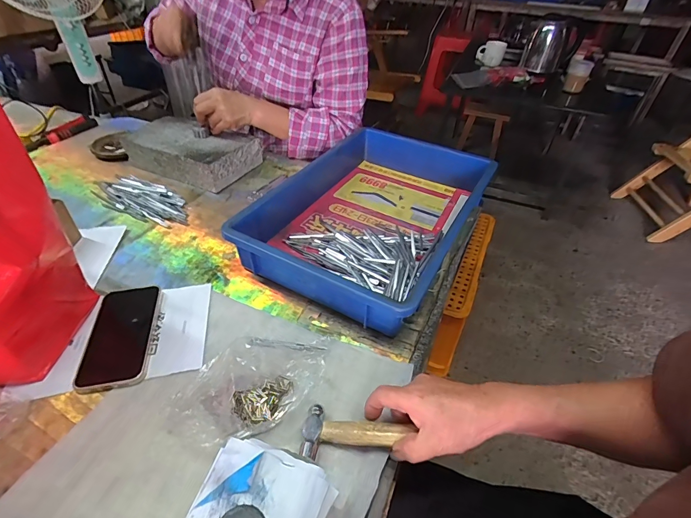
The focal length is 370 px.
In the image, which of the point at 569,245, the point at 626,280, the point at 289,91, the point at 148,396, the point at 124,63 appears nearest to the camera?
the point at 148,396

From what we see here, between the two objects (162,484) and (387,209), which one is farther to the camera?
(387,209)

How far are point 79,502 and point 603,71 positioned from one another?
2030mm

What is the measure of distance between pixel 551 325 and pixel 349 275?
87.8cm

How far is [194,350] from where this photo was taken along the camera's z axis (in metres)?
0.447

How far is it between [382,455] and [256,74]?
2.496ft

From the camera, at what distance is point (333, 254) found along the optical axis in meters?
0.566

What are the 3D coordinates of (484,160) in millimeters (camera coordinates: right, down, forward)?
(253, -179, 679)

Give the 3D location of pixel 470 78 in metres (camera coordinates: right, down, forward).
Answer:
(0.415, -0.602, 1.240)

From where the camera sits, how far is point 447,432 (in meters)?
0.322

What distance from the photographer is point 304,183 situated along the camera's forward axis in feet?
2.256

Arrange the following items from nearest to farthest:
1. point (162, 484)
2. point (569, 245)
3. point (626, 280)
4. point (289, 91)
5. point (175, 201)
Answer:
point (162, 484), point (175, 201), point (289, 91), point (626, 280), point (569, 245)

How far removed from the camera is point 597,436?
315 millimetres

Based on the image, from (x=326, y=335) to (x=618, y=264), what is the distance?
1.264 meters

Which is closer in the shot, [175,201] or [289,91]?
[175,201]

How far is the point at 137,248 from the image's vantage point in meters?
0.578

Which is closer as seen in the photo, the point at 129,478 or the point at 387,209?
the point at 129,478

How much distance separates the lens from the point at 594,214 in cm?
145.1

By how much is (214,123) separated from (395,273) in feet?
1.582

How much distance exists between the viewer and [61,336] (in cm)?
44.3

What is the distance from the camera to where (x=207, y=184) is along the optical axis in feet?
2.304

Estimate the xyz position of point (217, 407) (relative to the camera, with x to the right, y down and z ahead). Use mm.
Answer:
(-131, 152, 381)

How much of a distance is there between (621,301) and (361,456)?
119.5cm
